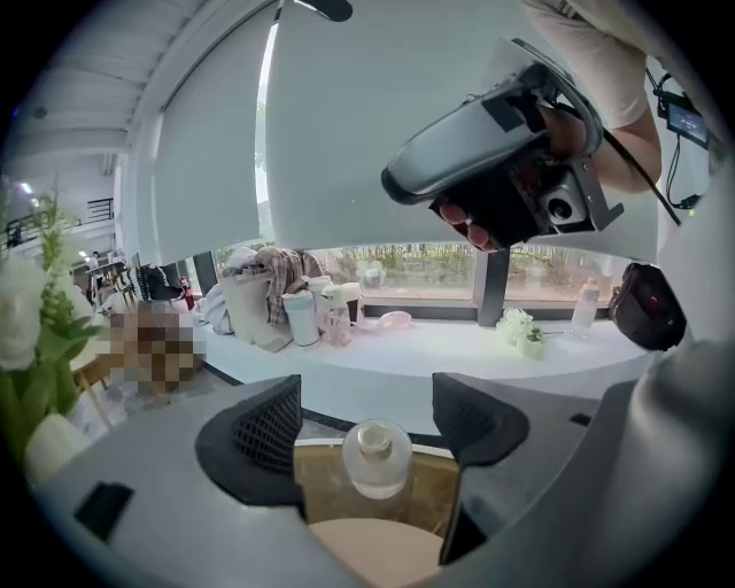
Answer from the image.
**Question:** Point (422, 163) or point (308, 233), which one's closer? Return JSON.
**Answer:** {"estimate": "point (422, 163)"}

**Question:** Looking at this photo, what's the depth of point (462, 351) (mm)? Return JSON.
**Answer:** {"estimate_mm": 448}

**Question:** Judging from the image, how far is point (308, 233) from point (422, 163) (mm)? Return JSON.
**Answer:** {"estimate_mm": 588}

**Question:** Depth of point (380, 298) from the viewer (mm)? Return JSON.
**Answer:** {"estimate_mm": 774}

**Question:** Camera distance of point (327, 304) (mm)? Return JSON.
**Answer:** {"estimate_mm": 480}

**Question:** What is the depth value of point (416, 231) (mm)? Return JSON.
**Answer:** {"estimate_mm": 496}

